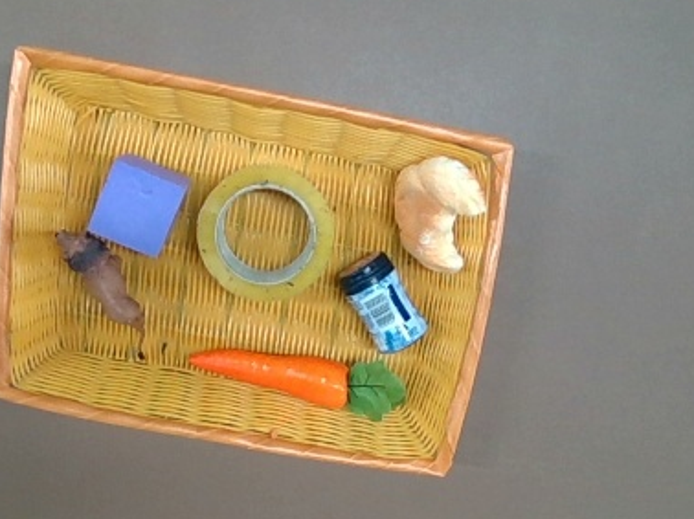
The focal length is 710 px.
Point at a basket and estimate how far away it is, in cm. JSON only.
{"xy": [81, 112], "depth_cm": 59.7}
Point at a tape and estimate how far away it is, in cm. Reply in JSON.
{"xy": [257, 285], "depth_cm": 58.7}
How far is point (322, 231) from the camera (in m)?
0.580
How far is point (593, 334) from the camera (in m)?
0.650
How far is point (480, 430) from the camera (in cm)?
66.5
